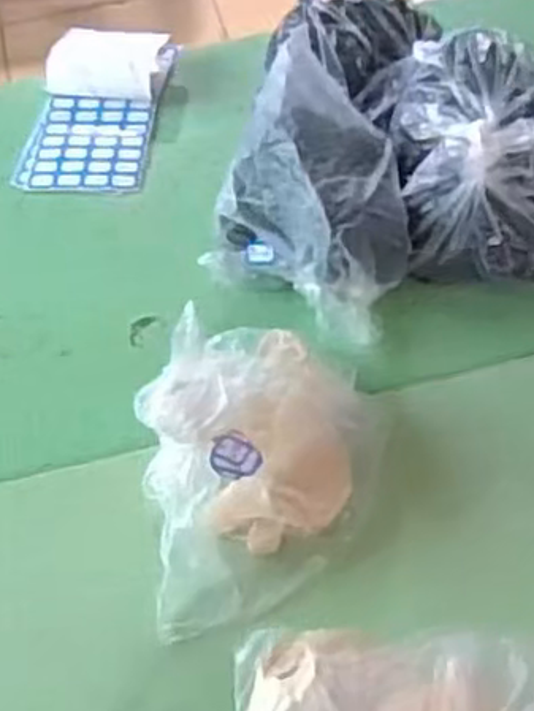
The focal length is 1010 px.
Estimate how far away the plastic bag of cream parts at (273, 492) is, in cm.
77.8
